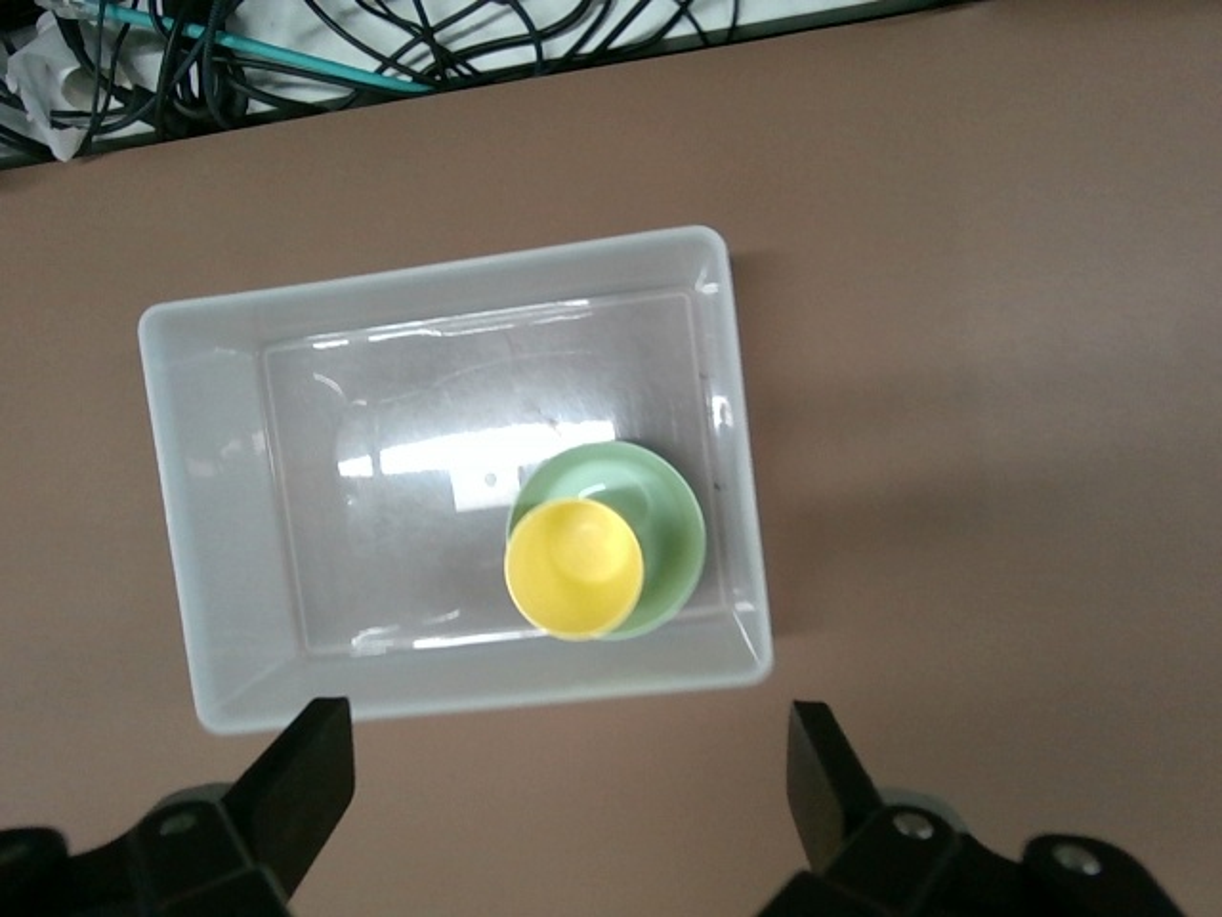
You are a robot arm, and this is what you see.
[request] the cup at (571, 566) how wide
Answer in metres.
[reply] around 0.077 metres
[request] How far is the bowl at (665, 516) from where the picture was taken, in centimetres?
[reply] around 44.6 centimetres
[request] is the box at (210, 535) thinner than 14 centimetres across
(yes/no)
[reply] no
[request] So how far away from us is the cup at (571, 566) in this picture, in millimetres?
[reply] around 413 millimetres
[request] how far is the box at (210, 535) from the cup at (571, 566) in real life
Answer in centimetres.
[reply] around 21.8 centimetres
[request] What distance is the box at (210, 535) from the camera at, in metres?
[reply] around 0.437 metres
